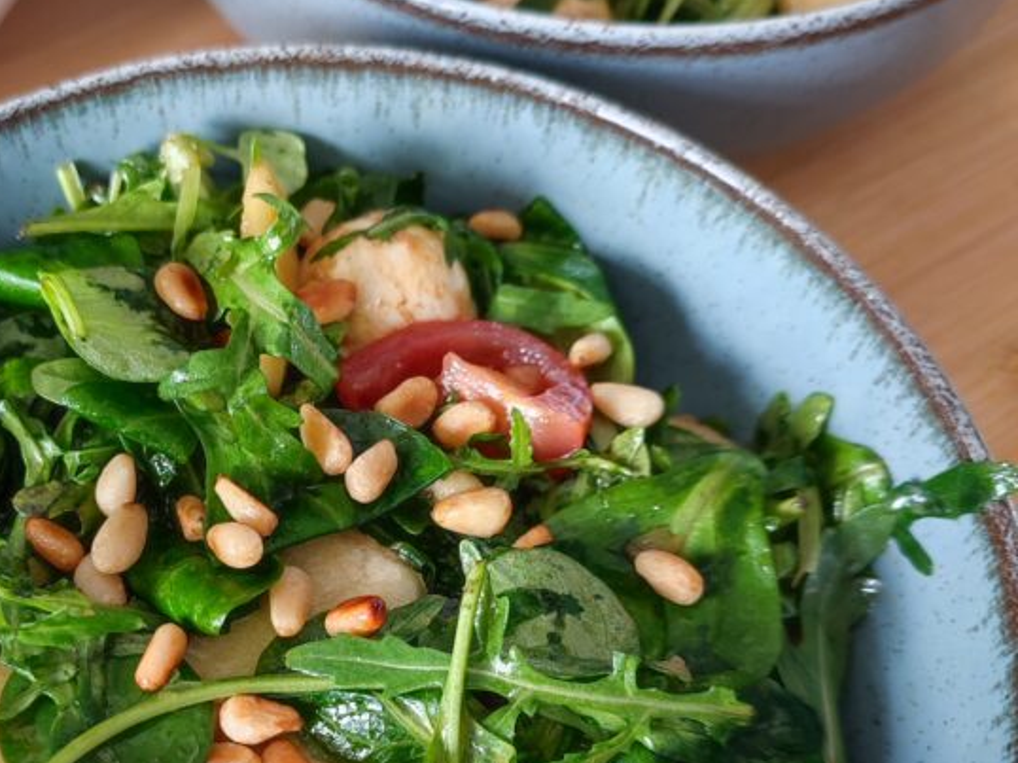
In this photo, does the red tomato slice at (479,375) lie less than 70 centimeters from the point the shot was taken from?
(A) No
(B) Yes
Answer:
B
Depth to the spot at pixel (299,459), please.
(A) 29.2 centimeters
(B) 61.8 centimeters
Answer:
A
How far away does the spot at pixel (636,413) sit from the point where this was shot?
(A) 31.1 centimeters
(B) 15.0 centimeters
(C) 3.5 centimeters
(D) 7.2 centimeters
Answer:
A
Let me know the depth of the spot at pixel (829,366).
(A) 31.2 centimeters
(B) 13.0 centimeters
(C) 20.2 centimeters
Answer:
A
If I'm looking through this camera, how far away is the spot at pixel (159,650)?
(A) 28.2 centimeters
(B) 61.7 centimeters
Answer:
A
